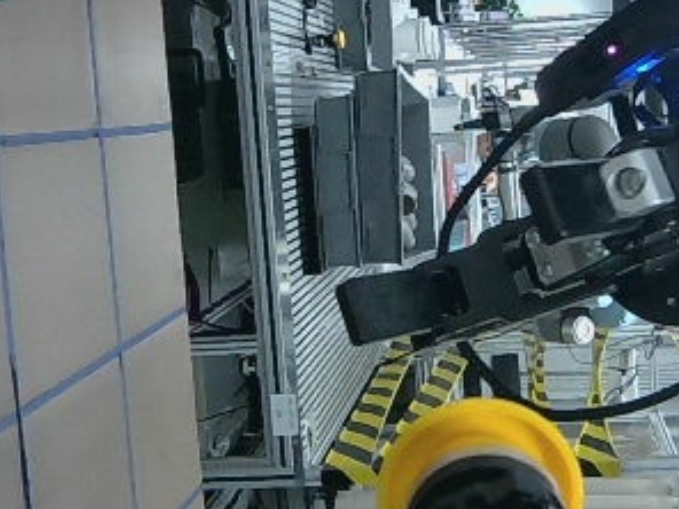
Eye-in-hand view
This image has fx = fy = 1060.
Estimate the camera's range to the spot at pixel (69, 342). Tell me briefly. Somewhere near 1087 mm.
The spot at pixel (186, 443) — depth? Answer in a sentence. I'd say 1432 mm.
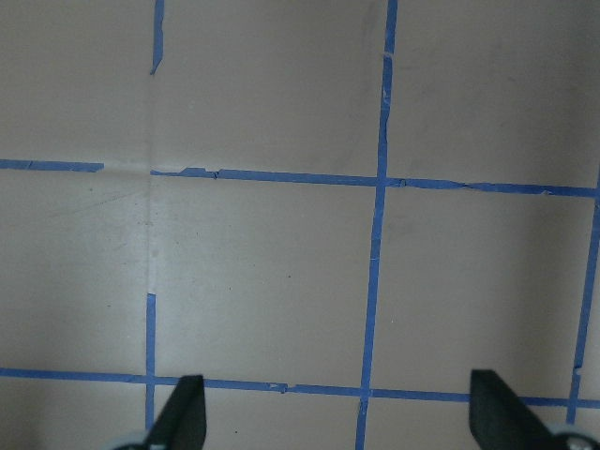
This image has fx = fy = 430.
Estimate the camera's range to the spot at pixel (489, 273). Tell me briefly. Somewhere near 480 mm.
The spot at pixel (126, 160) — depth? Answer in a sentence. I'd say 473 mm.
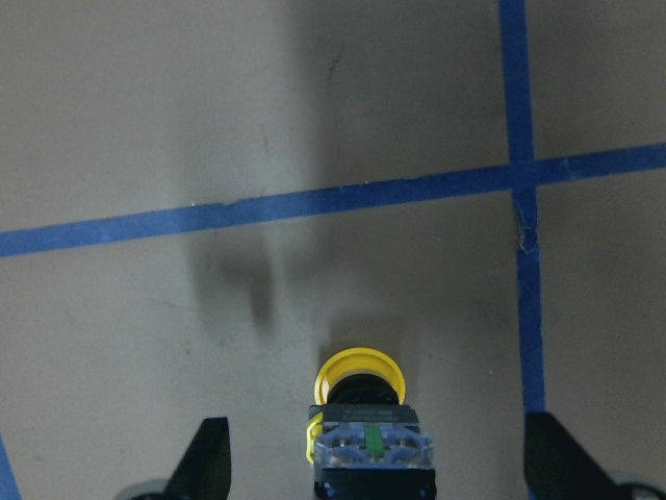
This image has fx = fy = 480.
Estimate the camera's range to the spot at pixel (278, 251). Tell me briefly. Somewhere near 198 mm.
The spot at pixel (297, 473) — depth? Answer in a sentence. I'd say 221 mm.
